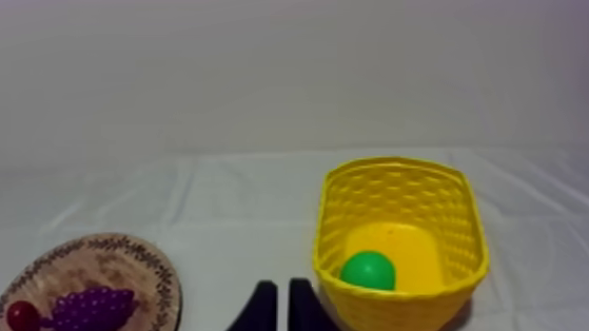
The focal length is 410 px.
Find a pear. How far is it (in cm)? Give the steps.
Pixel: (374, 266)
Edge pixels: (344, 265), (395, 273)
Apparent size = sqrt((395 - 344)^2 + (273 - 265)^2) = 52 px
True size ≈ 5.8 cm
Depth = focal length * true size / apparent size = 410 * 5.8 / 52 = 45.7 cm
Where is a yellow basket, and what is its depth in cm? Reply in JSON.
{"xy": [403, 312], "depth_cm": 36.5}
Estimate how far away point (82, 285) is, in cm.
50.6
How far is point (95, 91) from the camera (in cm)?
66.4
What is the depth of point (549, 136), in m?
0.680
